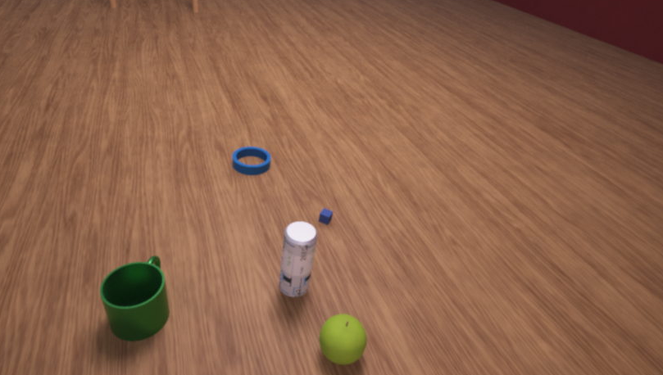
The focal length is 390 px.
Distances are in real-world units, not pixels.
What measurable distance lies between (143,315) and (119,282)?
0.263 feet

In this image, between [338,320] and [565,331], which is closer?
[338,320]

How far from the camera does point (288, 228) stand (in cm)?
62.2

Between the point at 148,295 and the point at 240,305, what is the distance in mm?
149

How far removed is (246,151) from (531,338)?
73.5 cm

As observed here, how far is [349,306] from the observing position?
0.68m

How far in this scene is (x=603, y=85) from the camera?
200.4 centimetres

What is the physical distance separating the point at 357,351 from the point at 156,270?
0.32 metres

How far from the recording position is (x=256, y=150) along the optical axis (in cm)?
100.2

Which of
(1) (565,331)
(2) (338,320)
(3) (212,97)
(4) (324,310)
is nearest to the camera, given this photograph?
(2) (338,320)

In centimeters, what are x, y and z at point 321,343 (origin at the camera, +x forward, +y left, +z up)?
(57.7, 1.5, -22.9)

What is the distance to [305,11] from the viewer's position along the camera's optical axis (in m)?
2.36

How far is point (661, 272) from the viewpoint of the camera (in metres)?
0.88

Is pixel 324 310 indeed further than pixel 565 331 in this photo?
No

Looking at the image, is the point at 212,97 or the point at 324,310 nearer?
the point at 324,310

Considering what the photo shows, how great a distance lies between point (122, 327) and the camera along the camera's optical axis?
55.5 centimetres

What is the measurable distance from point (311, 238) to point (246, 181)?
0.37 metres

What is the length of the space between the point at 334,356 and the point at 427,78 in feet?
4.62

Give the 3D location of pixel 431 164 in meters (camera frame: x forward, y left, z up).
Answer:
(1.117, -0.283, 0.066)

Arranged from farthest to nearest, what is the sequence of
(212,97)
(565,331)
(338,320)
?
(212,97), (565,331), (338,320)

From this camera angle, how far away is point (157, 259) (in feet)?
2.07

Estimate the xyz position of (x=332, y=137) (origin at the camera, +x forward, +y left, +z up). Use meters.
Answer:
(1.158, -0.002, 0.149)

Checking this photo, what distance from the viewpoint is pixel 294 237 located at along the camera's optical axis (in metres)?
0.61
